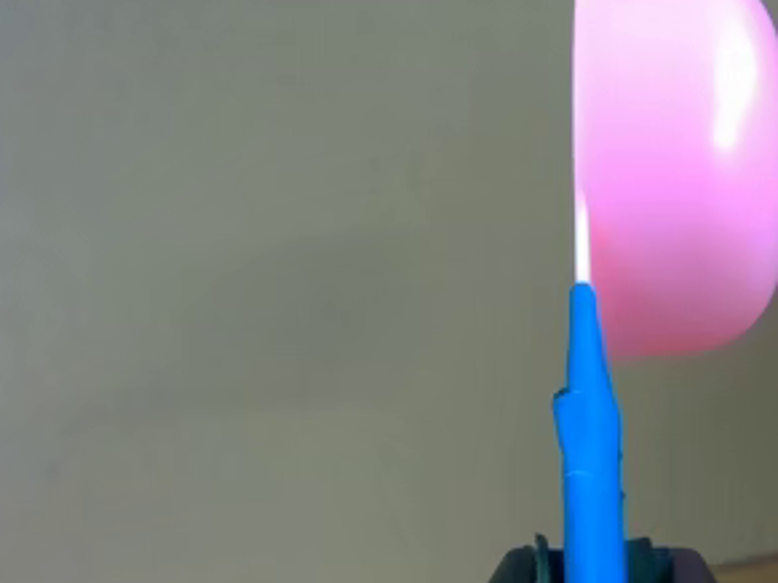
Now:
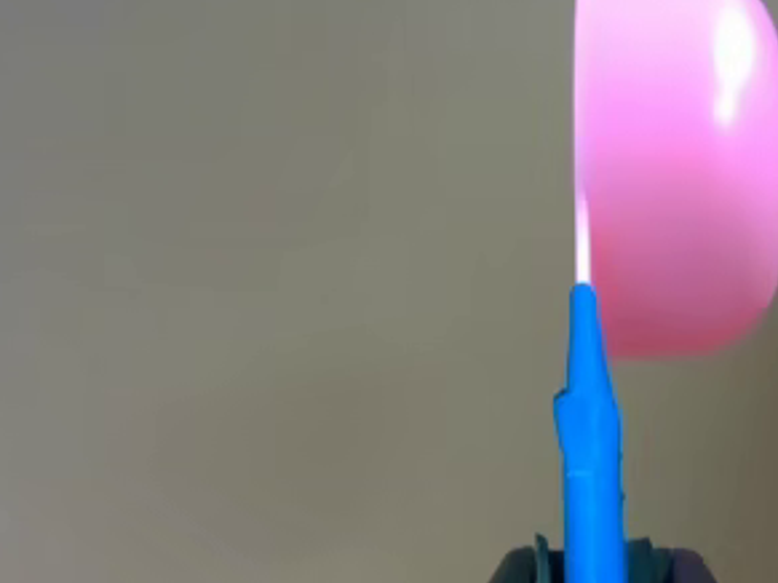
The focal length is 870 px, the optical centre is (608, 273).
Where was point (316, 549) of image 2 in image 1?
[339, 305]
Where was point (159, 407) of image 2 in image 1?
[185, 133]
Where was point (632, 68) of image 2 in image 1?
moved
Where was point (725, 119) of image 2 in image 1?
moved
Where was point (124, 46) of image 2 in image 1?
out of view
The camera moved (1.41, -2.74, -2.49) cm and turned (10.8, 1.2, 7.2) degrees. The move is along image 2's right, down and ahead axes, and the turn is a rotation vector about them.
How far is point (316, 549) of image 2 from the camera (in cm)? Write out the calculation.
In image 1: (339, 305)
Lens distortion: small
With the camera's turn undone = (339, 305) rotated by (-10.8, -1.2, -7.2) degrees = (328, 509)
Shift in y = 509 - 549 = -40 px
Pixels from centre = 509 - 273 = 236 px
Depth = (focal length * move down - pixels from centre * move ahead) / shift = (870 * (-2.74) - 236 * (-2.49)) / (-40) = (-2383.8 - (-587.64)) / (-40) = -1796.16 / (-40) = 44.9 cm
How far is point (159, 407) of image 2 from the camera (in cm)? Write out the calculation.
In image 1: (185, 133)
Lens distortion: small
With the camera's turn undone = (185, 133) rotated by (-10.8, -1.2, -7.2) degrees = (161, 352)
Shift in y = 352 - 407 = -55 px
Pixels from centre = 352 - 273 = 79 px
Depth = (focal length * move down - pixels from centre * move ahead) / shift = (870 * (-2.74) - 79 * (-2.49)) / (-55) = (-2383.8 - (-196.71)) / (-55) = -2187.09 / (-55) = 39.8 cm
